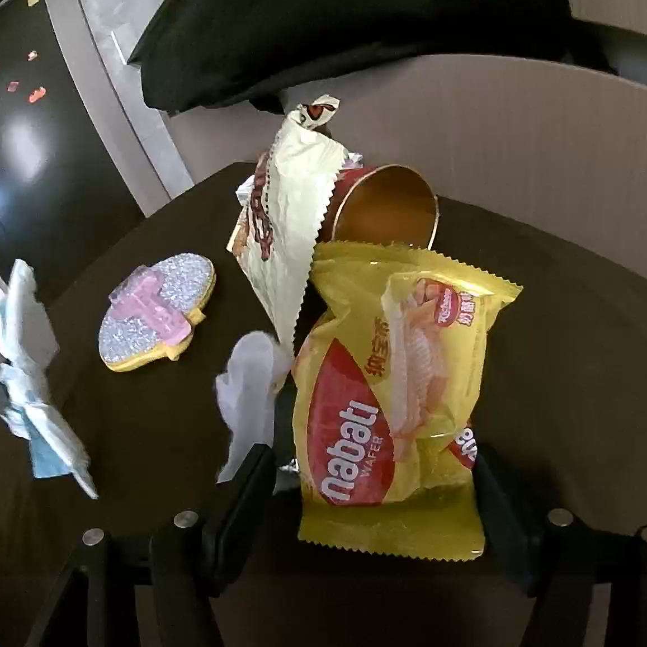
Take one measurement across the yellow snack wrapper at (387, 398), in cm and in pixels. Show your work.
Actual size ~ 5.5 cm
Edges: (297, 386), (471, 411)
Apparent size = sqrt((471 - 297)**2 + (411 - 386)**2) = 176 px
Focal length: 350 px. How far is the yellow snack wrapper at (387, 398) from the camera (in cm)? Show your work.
Depth = focal length * actual size / apparent size = 350 * 5.5 / 176 = 10.9 cm
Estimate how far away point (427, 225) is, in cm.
18.5
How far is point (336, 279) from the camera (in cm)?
11.5
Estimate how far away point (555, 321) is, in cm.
14.9
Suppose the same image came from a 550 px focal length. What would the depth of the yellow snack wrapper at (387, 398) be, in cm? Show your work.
Depth = focal length * actual size / apparent size = 550 * 5.5 / 176 = 17.2 cm
